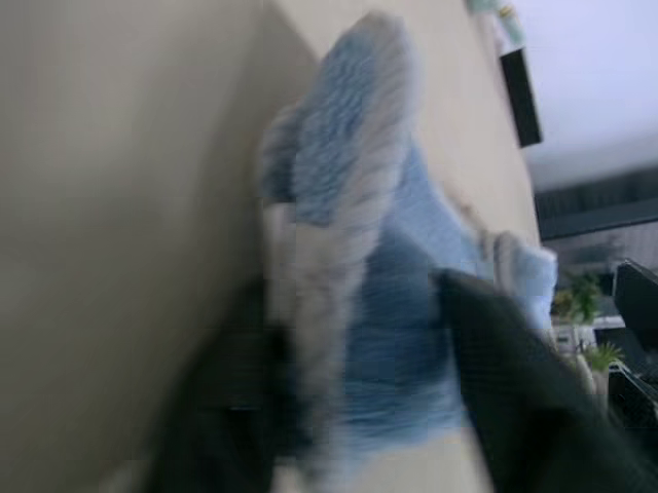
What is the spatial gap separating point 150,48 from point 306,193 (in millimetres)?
42

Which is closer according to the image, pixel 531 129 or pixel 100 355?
pixel 100 355

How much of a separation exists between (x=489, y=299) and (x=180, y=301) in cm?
6.0

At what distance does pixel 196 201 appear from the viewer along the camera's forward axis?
82mm

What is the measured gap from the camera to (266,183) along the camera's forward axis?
94 mm

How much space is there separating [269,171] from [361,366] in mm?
49

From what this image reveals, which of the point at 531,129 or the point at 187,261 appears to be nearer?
the point at 187,261

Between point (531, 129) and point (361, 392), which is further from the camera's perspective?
point (531, 129)

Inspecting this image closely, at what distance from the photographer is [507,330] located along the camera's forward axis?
2.83 inches

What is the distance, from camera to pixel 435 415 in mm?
89

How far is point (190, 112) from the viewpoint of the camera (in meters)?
0.086

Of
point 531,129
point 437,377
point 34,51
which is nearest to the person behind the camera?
point 34,51

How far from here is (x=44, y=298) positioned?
6.1cm

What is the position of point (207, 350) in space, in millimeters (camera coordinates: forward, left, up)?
(73, 22, -19)

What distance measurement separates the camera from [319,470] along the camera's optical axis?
7.6 centimetres

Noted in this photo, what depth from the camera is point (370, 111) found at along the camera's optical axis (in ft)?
0.280

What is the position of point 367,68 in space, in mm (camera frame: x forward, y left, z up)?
(90, -8, 40)

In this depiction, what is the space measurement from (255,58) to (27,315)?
0.264ft

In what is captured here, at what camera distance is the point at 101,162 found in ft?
0.227

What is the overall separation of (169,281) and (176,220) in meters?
0.012

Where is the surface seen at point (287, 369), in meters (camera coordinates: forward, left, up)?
(0.077, 0.008, -0.023)

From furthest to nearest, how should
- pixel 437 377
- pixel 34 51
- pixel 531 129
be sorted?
pixel 531 129 → pixel 437 377 → pixel 34 51
